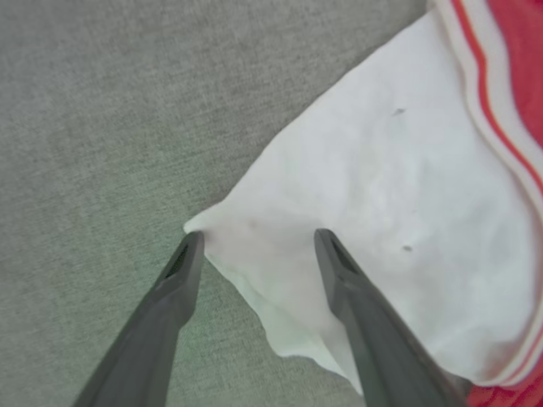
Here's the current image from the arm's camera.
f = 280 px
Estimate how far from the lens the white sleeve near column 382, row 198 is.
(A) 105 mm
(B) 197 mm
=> (A) 105 mm
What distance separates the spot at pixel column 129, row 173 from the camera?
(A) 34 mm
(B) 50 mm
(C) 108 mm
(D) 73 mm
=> (C) 108 mm
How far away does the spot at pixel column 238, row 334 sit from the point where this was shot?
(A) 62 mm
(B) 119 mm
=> (B) 119 mm
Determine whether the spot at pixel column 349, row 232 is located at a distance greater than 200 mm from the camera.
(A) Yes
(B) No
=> (B) No
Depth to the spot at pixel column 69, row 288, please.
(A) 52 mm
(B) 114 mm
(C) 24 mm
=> (B) 114 mm
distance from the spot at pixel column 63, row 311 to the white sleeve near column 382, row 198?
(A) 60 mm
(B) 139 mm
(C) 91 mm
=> (B) 139 mm
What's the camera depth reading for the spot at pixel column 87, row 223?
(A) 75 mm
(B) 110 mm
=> (B) 110 mm
